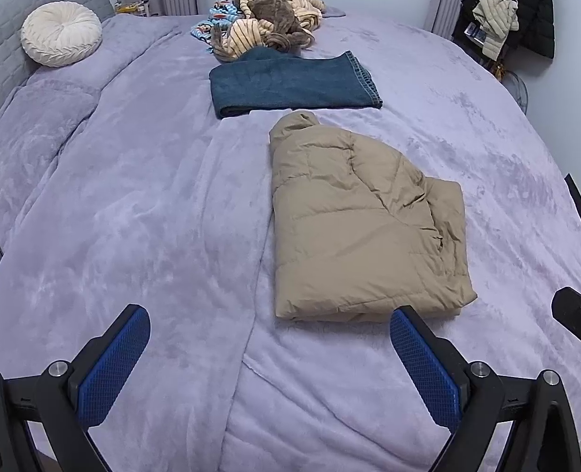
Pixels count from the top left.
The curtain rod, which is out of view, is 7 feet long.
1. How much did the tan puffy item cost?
The photo can't tell me that.
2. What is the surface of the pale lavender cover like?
Wrinkled and creased.
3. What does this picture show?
A folded tan puffy garment lies on a pale lavender cover, with a folded dark teal cloth and some bunched fabrics behind it and blue-padded gripper fingers in the foreground.
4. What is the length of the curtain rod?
7 feet
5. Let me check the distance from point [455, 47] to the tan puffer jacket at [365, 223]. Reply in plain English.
The estimated distance from the tan puffer jacket at [365, 223] to point [455, 47] is 141.4 centimeters.
